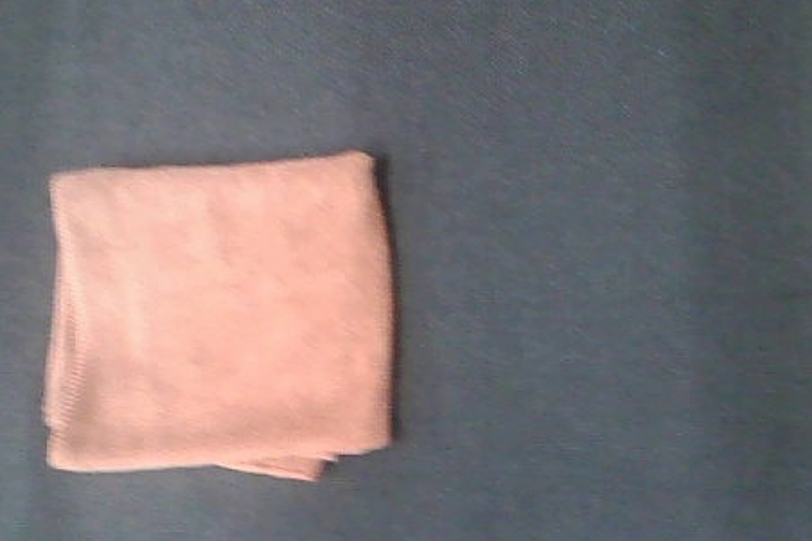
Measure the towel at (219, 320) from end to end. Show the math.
True size ≈ 15.1 cm
Edges: (219, 166), (219, 466)
Apparent size = 466 - 166 = 300 px
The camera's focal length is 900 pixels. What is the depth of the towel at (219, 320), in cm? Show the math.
Distance = focal length · true size / apparent size = 900 · 15.1 / 300 = 45.3 cm
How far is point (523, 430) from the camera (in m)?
0.415
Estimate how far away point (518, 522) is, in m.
0.414
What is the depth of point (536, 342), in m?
0.415
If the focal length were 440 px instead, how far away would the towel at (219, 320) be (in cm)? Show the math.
Distance = focal length · true size / apparent size = 440 · 15.1 / 300 = 22.1 cm
